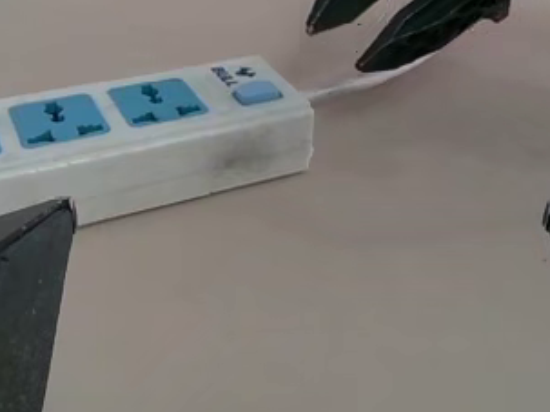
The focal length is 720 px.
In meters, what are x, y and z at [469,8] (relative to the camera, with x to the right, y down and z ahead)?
(0.093, -0.096, 0.343)

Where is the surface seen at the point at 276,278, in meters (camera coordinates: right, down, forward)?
(0.000, 0.027, 0.273)

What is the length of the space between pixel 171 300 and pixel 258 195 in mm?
73

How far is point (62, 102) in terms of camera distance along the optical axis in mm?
303

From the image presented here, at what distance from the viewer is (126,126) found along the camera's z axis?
29.2cm

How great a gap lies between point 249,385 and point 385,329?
0.179ft

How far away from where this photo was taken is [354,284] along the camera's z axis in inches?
10.76

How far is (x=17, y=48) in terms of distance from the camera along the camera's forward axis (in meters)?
0.420

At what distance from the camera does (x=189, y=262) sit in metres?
0.278

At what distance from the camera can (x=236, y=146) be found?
0.308 meters

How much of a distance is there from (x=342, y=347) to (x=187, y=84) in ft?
0.466

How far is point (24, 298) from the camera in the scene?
8.2cm

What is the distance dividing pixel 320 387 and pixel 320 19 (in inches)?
8.04

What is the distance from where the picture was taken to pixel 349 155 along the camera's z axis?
34.2cm

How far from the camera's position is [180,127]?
0.966 ft

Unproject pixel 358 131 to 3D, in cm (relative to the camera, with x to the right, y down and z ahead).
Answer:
(4.1, -3.8, 36.0)

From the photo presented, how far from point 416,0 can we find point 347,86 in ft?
0.216
